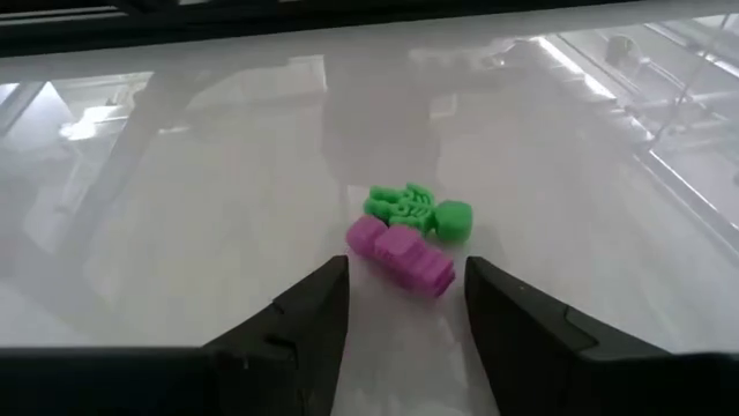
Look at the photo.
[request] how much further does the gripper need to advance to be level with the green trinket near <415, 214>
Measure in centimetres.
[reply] About 1.9 centimetres.
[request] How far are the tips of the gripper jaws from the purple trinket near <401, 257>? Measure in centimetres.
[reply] Around 0.5 centimetres, I'd say.
